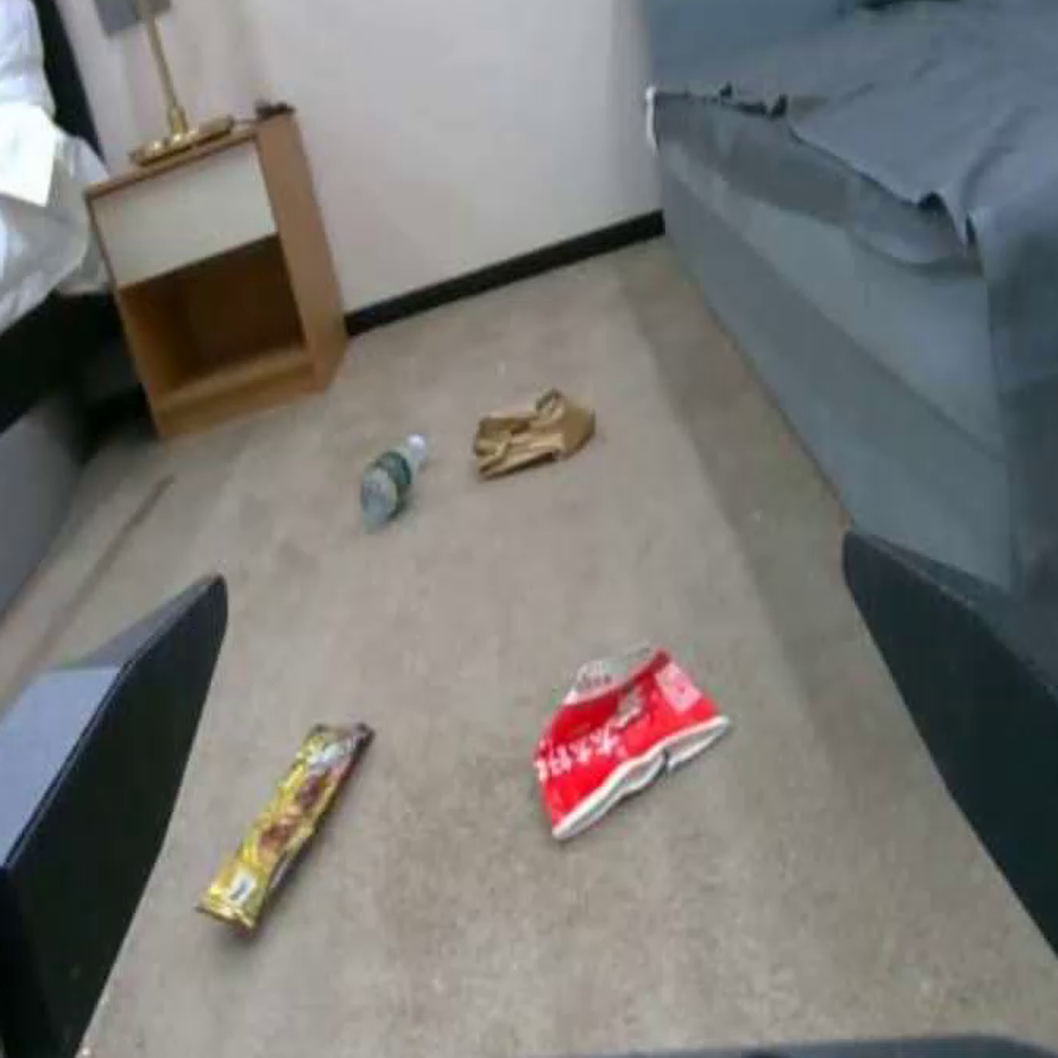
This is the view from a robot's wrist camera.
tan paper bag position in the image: [533, 434]
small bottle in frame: 1
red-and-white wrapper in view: 1
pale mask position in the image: not in view
